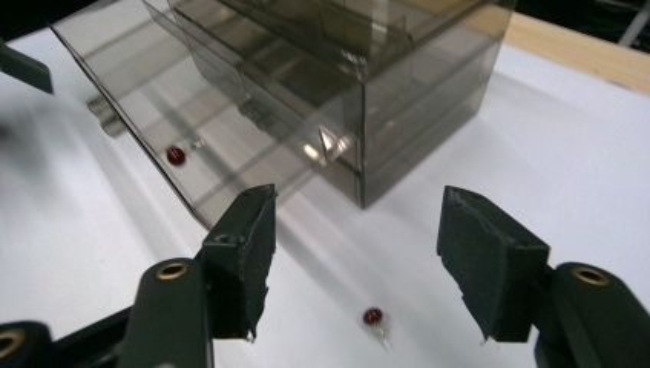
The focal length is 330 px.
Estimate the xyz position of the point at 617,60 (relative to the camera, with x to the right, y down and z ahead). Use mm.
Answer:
(283, -119, 321)

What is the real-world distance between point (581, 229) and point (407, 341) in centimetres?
13.0

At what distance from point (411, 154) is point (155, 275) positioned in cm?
18.9

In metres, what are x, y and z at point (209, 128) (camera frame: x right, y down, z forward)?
(-0.101, -0.049, 0.293)

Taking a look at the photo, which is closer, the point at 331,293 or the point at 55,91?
the point at 331,293

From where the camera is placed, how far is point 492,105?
0.899ft

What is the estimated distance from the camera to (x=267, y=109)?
0.841ft

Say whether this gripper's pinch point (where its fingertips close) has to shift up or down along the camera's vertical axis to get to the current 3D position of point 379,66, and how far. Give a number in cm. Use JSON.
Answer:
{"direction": "up", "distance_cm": 5.9}

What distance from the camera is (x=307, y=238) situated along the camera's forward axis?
219 millimetres

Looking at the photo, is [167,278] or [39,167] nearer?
[167,278]

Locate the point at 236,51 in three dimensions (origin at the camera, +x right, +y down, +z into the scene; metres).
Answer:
(-0.063, -0.095, 0.238)

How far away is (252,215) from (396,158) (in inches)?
5.84

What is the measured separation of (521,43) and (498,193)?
0.22 metres

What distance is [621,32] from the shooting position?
1269 millimetres

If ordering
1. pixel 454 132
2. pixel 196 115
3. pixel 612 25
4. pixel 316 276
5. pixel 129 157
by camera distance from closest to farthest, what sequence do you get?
pixel 316 276 → pixel 454 132 → pixel 129 157 → pixel 196 115 → pixel 612 25

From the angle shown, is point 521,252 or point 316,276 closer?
point 521,252

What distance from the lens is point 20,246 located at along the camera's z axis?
9.52 inches

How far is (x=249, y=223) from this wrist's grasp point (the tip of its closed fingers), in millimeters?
44

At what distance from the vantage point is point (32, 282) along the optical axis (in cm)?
22.3

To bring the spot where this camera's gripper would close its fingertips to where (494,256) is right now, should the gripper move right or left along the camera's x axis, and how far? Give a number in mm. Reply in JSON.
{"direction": "right", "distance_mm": 29}

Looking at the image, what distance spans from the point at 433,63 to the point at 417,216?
9.6cm

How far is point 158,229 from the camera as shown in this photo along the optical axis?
23.6 centimetres

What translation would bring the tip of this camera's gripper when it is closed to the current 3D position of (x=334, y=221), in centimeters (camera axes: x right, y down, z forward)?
(-0.2, 1.9, 11.1)

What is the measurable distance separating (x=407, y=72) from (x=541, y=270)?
4.66 inches

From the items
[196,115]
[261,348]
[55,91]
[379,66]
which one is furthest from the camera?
[55,91]

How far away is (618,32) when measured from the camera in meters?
1.27

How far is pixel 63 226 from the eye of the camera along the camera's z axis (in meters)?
0.25
